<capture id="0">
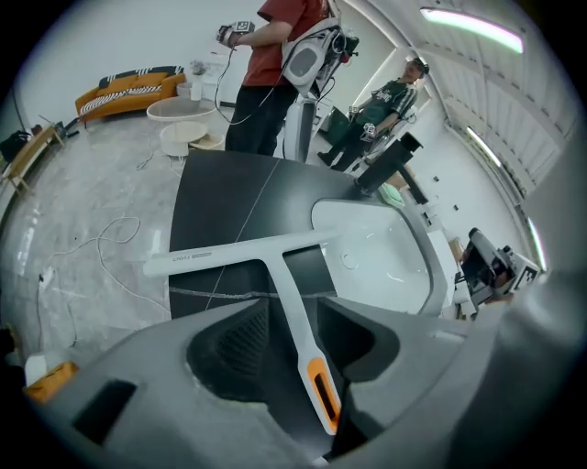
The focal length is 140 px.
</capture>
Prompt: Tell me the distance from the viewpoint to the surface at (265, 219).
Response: about 17.9 cm

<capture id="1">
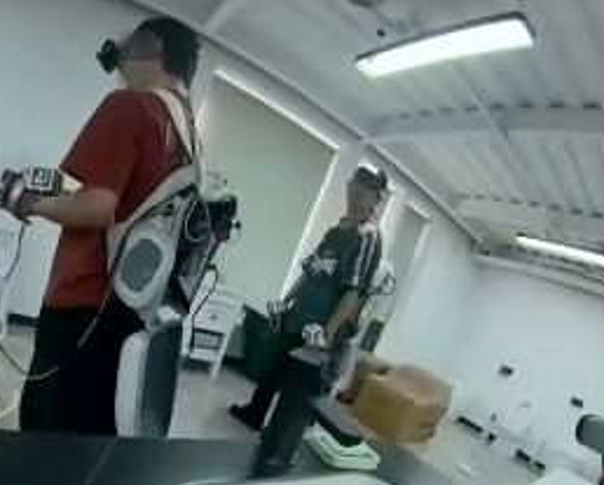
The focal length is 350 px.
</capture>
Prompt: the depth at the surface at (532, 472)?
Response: about 328.7 cm

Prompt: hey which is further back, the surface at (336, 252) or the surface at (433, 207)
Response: the surface at (433, 207)

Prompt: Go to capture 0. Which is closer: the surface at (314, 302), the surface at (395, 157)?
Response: the surface at (314, 302)

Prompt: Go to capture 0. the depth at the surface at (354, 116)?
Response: about 114.6 cm

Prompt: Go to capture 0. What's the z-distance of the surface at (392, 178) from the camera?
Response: about 231.4 cm

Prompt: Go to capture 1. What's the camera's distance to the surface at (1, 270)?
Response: about 197.3 cm

